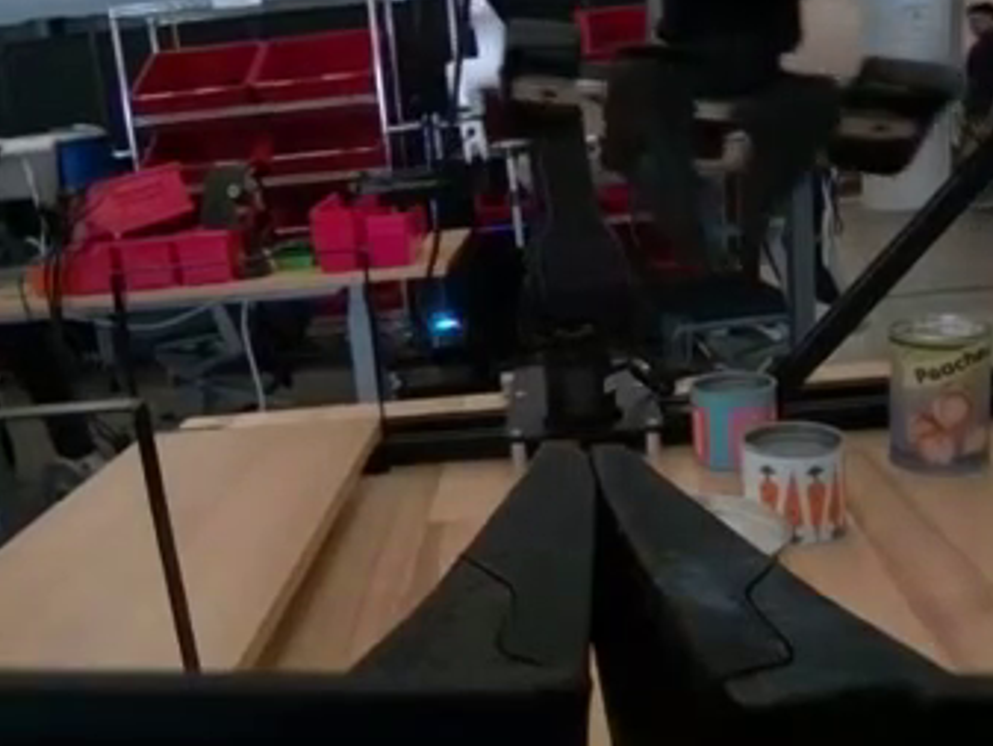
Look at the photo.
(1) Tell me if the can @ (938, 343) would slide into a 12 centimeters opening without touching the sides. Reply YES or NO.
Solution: YES.
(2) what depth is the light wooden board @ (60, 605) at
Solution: Its depth is about 49.6 centimeters.
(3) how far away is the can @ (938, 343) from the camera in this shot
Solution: It's about 64.8 centimeters away.
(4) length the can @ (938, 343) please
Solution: About 11.0 centimeters, I think.
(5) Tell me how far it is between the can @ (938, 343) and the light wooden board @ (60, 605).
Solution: My estimate is 56.4 centimeters.
